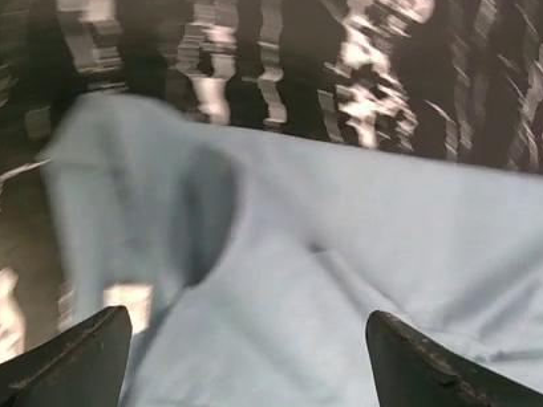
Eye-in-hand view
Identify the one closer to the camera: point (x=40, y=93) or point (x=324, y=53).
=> point (x=40, y=93)
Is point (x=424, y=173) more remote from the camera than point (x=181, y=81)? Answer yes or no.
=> yes
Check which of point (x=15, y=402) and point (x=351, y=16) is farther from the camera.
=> point (x=351, y=16)
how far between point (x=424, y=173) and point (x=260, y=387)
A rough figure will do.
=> 7 in
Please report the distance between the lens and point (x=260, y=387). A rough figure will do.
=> 12 in
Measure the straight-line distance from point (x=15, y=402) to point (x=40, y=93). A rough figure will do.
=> 8 in
